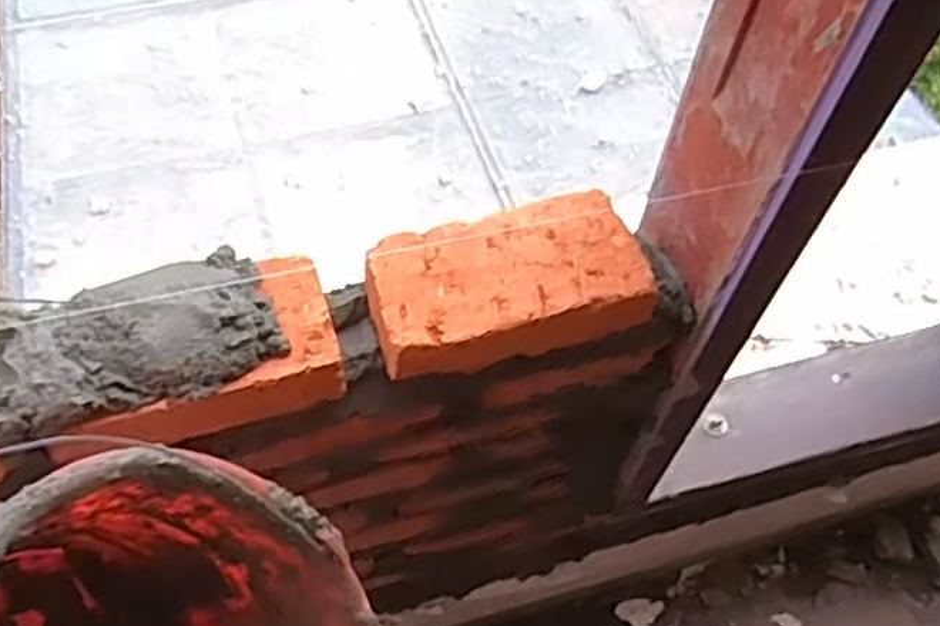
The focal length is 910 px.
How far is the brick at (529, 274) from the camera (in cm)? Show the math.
Edge pixels: (369, 317), (643, 252)
Real size ≈ 20.7 cm
Size in pixels = √((643 - 369)² + (317 - 252)²) = 282 px
Distance from the camera = focal length × real size / size in pixels = 910 × 20.7 / 282 = 66.8 cm
